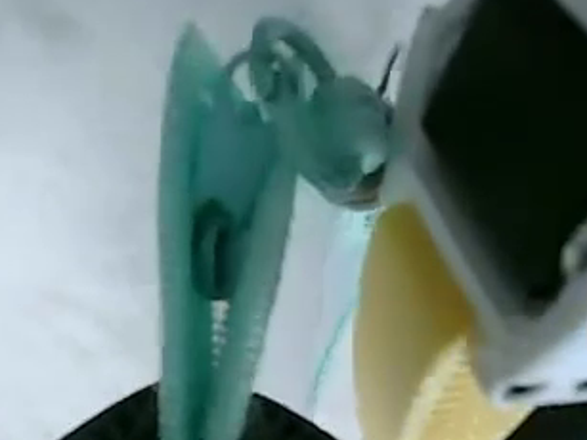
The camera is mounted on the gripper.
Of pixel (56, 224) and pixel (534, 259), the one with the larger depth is pixel (56, 224).
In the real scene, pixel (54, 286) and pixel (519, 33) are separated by 176 mm, point to point.
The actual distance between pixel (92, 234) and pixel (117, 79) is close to 46 mm.
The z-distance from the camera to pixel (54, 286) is 247 mm.
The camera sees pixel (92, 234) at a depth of 245 mm.
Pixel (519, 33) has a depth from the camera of 106 mm.
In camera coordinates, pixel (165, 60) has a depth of 231 mm.
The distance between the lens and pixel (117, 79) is 227 mm.
